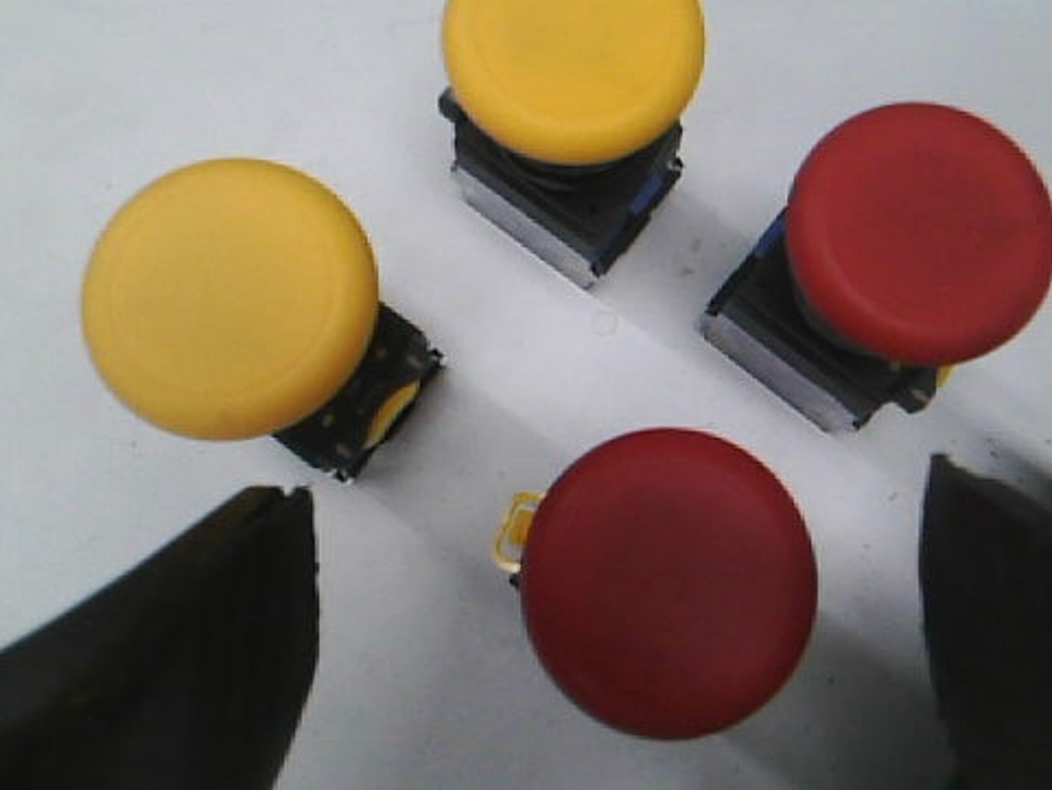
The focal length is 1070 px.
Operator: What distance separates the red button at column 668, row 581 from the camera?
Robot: 0.136 m.
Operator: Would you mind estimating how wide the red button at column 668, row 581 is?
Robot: 0.038 m.
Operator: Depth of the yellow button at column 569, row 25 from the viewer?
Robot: 0.154 m.
